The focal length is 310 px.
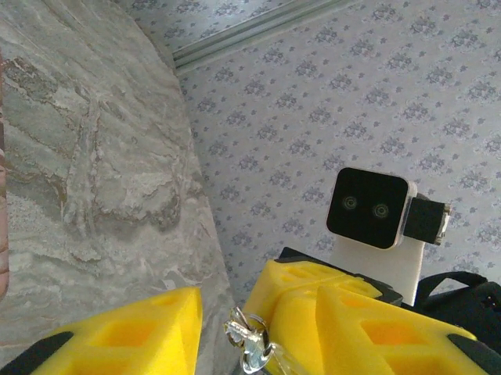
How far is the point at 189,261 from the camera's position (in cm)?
54.3

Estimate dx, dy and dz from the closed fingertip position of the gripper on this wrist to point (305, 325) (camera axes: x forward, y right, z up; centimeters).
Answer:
(0.6, 1.5, -1.0)

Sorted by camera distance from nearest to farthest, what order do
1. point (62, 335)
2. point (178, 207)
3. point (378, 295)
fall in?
point (62, 335) → point (378, 295) → point (178, 207)

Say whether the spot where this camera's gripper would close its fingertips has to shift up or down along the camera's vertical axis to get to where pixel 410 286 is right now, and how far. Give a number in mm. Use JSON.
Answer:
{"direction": "down", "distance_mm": 21}

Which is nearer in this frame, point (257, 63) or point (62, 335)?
point (62, 335)

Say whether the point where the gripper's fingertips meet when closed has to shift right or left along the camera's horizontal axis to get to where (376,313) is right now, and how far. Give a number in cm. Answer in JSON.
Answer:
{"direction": "right", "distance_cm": 2.7}

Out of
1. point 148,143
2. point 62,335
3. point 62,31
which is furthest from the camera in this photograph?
point 148,143

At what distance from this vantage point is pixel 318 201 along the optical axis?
0.71m

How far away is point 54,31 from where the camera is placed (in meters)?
0.38

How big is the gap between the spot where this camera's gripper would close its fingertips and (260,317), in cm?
1.6

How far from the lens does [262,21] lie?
72.1 centimetres

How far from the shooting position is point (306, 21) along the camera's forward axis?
71.9 centimetres

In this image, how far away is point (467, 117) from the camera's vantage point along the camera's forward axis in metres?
0.64

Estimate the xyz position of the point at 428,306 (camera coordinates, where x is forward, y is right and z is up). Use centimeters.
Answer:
(20.9, 12.0, -8.1)

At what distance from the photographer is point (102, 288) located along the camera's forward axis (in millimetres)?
346

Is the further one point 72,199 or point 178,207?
point 178,207

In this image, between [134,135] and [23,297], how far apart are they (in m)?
0.29

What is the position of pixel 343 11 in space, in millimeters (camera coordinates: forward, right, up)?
(701, 205, 408)

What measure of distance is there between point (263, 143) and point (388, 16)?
395 mm

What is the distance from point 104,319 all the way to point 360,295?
0.06m

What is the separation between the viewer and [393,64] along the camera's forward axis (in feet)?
2.21

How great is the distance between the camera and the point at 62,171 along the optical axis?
1.107 ft

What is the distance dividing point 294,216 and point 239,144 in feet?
0.72

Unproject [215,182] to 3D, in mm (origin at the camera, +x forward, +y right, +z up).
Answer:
(770, -99, 14)

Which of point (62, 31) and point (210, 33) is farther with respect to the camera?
point (210, 33)

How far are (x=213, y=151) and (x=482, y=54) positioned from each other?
2.035ft

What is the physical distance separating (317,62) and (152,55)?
367 mm
